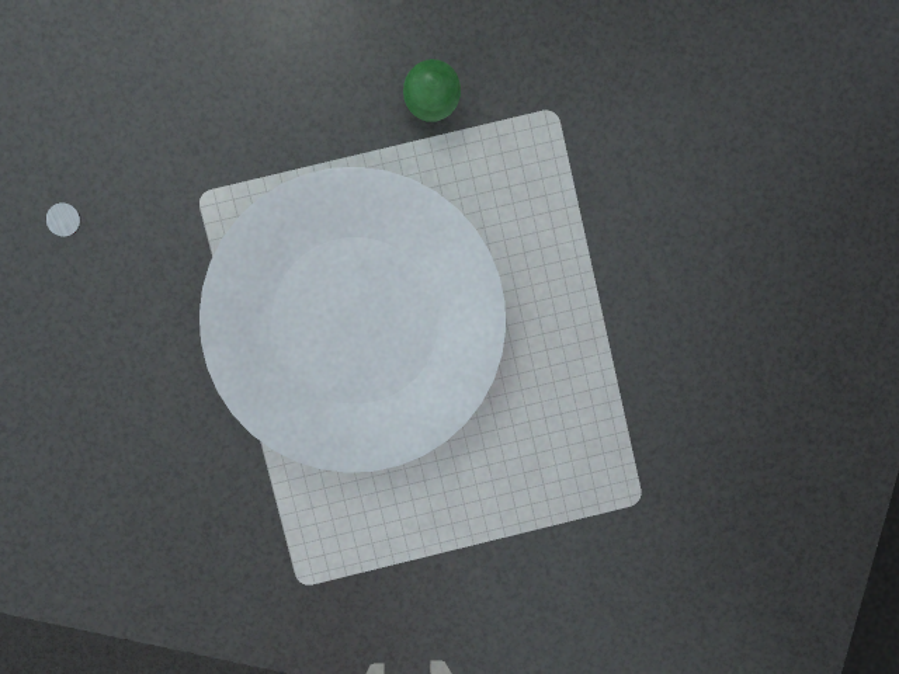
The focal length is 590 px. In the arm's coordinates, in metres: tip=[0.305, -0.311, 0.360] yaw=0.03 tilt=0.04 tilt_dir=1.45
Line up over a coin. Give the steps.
Coin: pixel (63, 219)
Where the gripper would land: (397, 439)
Gap right in the image ≈ -0.234 m
Gap up in the image ≈ 0.165 m
Image right, in the arm's axes = (cos(yaw), sin(yaw)) = (cos(0.03), sin(0.03)) = (1.000, 0.030)
Image up, in the arm's axes = (-sin(yaw), cos(yaw)) = (-0.030, 1.000)
Move = gap right · image right + gap up · image up = -0.234 · (1.000, 0.030) + 0.165 · (-0.030, 1.000) = (-0.239, 0.158) m
Target = tip + move = (0.305, -0.311) + (-0.239, 0.158) = (0.066, -0.153) m
Distance to move = √((-0.239)² + 0.158²) = 0.287 m
Already lined up (within 0.02 m)? 0.287 ≥ 0.02, so no
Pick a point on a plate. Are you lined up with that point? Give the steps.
Plate: pixel (353, 319)
Where the gripper would land: (397, 439)
Gap right in the image ≈ -0.029 m
Gap up in the image ≈ 0.087 m
Image right, in the arm's axes = (cos(yaw), sin(yaw)) = (cos(0.03), sin(0.03)) = (1.000, 0.030)
Image up, in the arm's axes = (-sin(yaw), cos(yaw)) = (-0.030, 1.000)
Move = gap right · image right + gap up · image up = -0.029 · (1.000, 0.030) + 0.087 · (-0.030, 1.000) = (-0.032, 0.086) m
Target = tip + move = (0.305, -0.311) + (-0.032, 0.086) = (0.273, -0.225) m
Distance to move = √((-0.032)² + 0.086²) = 0.092 m
Lined up (within 0.02 m)? 0.092 ≥ 0.02, so no
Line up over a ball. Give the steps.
Ball: pixel (431, 90)
Where the gripper would land: (397, 439)
Gap right in the image ≈ 0.031 m
Gap up in the image ≈ 0.236 m
Image right, in the arm's axes = (cos(yaw), sin(yaw)) = (cos(0.03), sin(0.03)) = (1.000, 0.030)
Image up, in the arm's axes = (-sin(yaw), cos(yaw)) = (-0.030, 1.000)
Move = gap right · image right + gap up · image up = 0.031 · (1.000, 0.030) + 0.236 · (-0.030, 1.000) = (0.024, 0.237) m
Target = tip + move = (0.305, -0.311) + (0.024, 0.237) = (0.329, -0.074) m
Distance to move = √(0.024² + 0.237²) = 0.238 m
Already lined up (within 0.02 m)? 0.238 ≥ 0.02, so no
